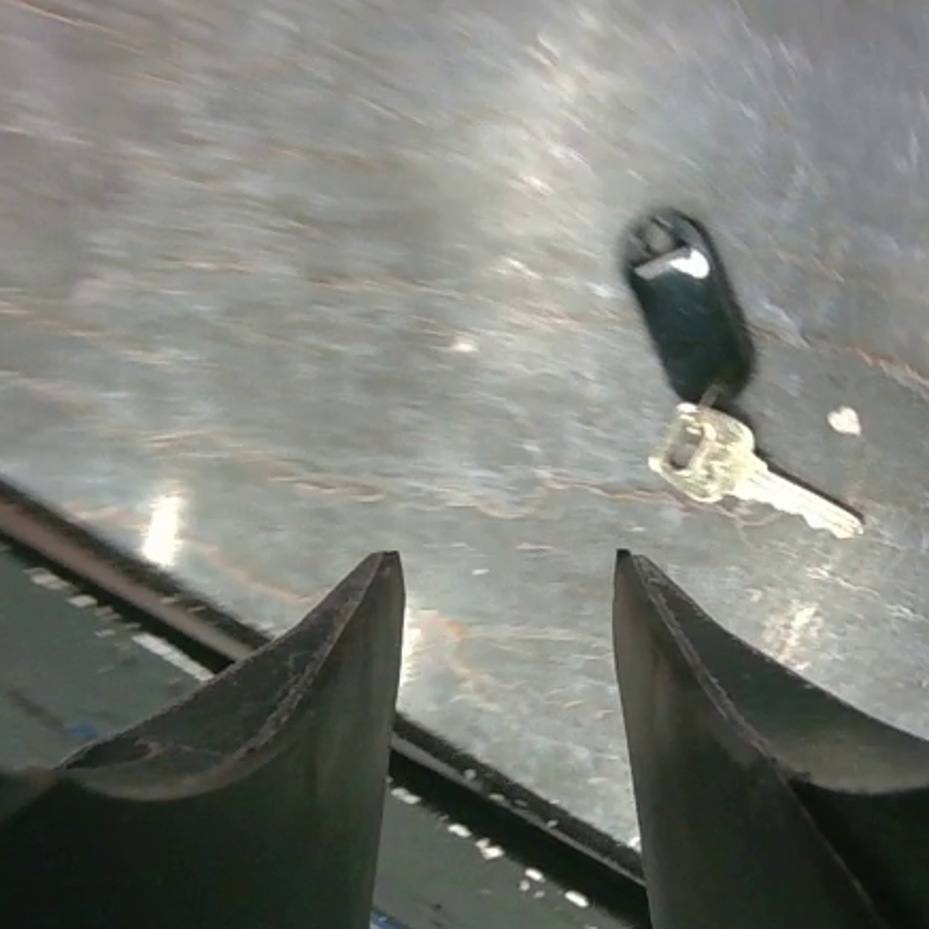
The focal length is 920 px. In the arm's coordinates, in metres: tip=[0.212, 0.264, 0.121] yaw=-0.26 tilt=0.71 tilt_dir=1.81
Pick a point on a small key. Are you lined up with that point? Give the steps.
Small key: at (706, 460)
Where the gripper would land, going straight down: (652, 439)
Offset right in the image: about 0.014 m
Offset up in the image: about -0.005 m
Image right, in the arm's axes = (cos(yaw), sin(yaw)) = (cos(-0.26), sin(-0.26)) = (0.966, -0.257)
Image up, in the arm's axes = (-sin(yaw), cos(yaw)) = (0.257, 0.966)
Move = offset right * image right + offset up * image up = 0.014 * (0.966, -0.257) + (-0.005) * (0.257, 0.966) = (0.012, -0.008) m
Target = tip + move = (0.212, 0.264) + (0.012, -0.008) = (0.224, 0.256) m
Distance to move = sqrt(0.012^2 + (-0.008)^2) = 0.014 m
Lined up (within 0.02 m)? 0.014 < 0.02, so yes
